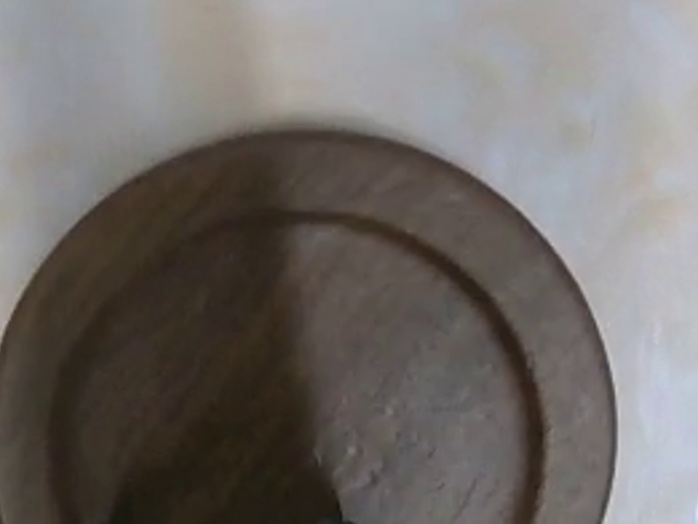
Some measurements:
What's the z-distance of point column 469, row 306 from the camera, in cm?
I'd say 14.7 centimeters.

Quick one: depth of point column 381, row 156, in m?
The depth is 0.145 meters.

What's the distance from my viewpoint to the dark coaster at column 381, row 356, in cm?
I'd estimate 14.6 centimeters.

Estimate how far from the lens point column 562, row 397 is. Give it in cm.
Estimated at 15.0 centimeters.

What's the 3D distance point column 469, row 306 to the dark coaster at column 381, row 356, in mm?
It comes to 14 millimeters.

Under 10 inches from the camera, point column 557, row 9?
Yes

